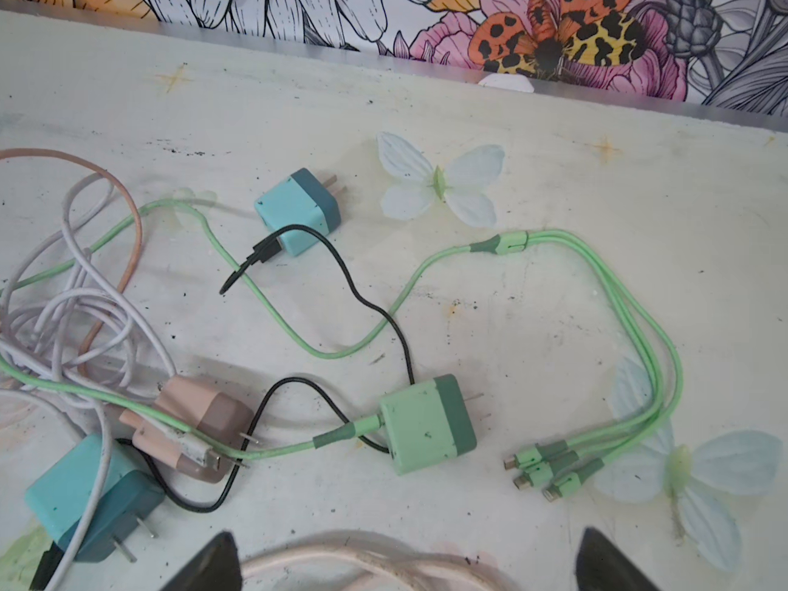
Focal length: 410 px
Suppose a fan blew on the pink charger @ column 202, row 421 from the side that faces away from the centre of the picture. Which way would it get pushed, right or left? right
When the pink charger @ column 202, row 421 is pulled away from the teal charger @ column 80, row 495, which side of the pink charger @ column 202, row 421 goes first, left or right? right
